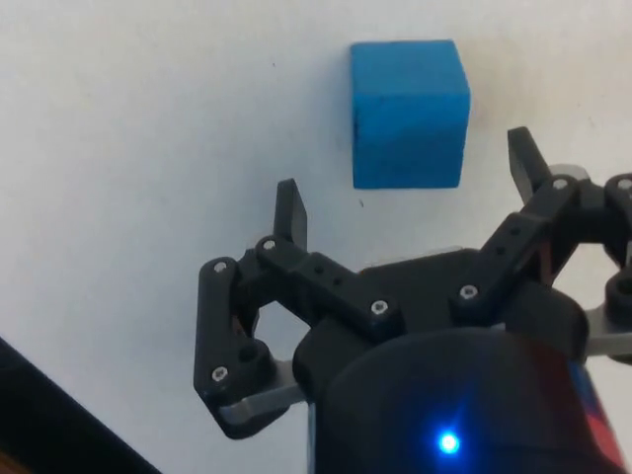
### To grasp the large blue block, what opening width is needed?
4.5 cm

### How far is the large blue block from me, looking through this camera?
23.7 cm

